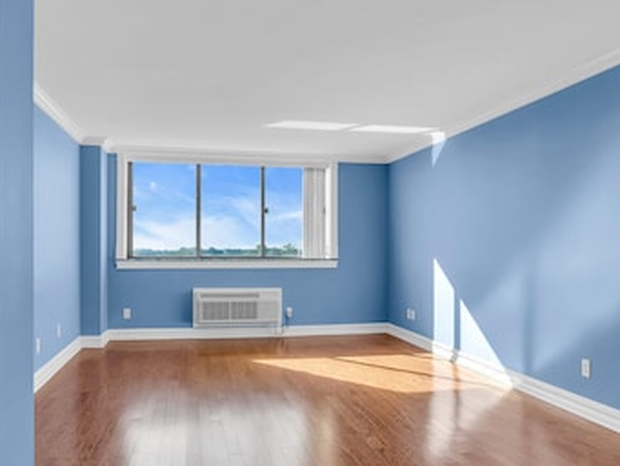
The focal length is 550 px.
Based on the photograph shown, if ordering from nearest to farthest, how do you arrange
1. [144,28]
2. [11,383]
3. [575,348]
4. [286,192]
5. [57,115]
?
[11,383] → [144,28] → [575,348] → [57,115] → [286,192]

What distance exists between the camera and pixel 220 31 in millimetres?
3136

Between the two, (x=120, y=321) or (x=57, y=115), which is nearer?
(x=57, y=115)

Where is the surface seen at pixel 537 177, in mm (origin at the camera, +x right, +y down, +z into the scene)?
(1756, -426, 4298)

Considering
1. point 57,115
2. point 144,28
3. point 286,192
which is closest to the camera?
point 144,28

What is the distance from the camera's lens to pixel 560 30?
3206 mm

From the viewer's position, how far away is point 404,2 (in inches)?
110

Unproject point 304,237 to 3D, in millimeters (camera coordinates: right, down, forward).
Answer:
(-79, 65, 7139)

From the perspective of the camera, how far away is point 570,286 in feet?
12.8

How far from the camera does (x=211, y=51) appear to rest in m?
3.44

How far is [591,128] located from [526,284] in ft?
4.27

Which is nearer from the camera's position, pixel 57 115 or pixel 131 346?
pixel 57 115

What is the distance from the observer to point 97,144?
603 cm

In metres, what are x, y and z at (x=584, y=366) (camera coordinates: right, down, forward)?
(1.86, 0.91, 3.74)

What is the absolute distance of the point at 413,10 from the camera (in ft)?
9.47

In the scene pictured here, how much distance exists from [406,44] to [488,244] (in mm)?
2257

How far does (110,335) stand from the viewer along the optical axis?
6315 mm

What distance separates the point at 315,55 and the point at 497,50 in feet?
3.74

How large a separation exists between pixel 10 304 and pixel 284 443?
2.04 m

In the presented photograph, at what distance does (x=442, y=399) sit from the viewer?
4.08 m

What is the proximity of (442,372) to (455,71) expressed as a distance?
104 inches

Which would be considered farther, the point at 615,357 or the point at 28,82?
the point at 615,357

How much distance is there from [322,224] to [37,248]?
146 inches
